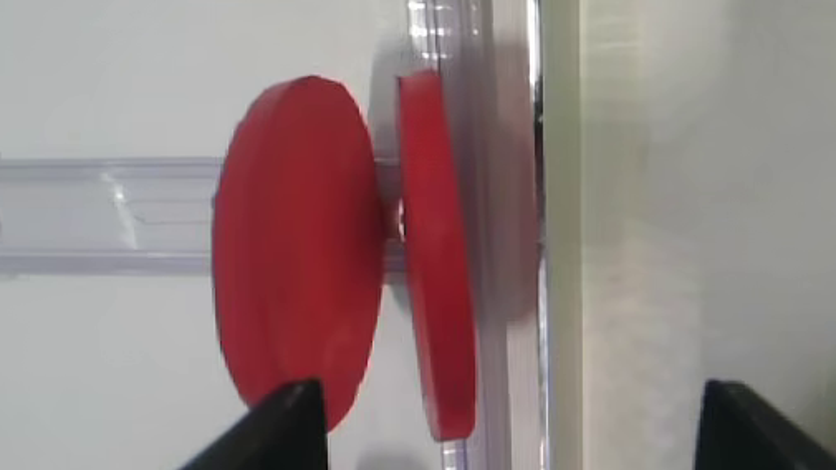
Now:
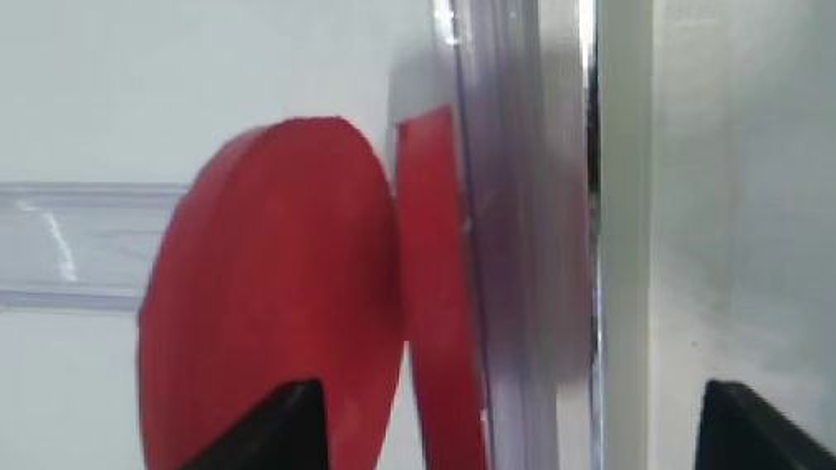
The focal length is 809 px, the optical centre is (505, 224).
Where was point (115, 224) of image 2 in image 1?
[127, 194]
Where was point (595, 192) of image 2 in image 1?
[539, 159]
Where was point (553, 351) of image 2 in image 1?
[505, 293]
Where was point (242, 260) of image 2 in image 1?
[277, 177]
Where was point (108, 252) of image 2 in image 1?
[119, 219]
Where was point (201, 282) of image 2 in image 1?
[251, 185]
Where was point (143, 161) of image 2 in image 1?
[156, 138]
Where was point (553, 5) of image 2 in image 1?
[505, 7]
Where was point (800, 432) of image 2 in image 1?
on the gripper
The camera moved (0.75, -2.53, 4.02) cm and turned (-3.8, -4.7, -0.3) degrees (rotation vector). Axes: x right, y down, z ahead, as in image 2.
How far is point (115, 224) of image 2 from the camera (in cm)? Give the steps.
Same point in image 1: (127, 194)
Lens distortion: small
With the camera's turn undone = (127, 194) rotated by (3.8, 4.7, 0.3) degrees = (204, 140)
Parallax in x = 204 - 115 = 89 px
Pixels from centre = 204 - 505 = -301 px
Depth = (focal length · move right - pixels from centre · move ahead) / parallax = (809 · 0.75 - (-301) · 4.02) / 89 = (606.75 - (-1210.02)) / 89 = 1816.77 / 89 = 20.4 cm
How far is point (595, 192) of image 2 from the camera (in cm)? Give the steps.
Same point in image 1: (539, 159)
Lens distortion: small
With the camera's turn undone = (539, 159) rotated by (3.8, 4.7, 0.3) degrees = (607, 104)
Parallax in y = 104 - 192 = -88 px
Pixels from centre = 104 - 224 = -120 px
Depth = (focal length · move down - pixels from centre · move ahead) / parallax = (809 · (-2.53) - (-120) · 4.02) / (-88) = (-2046.77 - (-482.4)) / (-88) = -1564.37 / (-88) = 17.8 cm
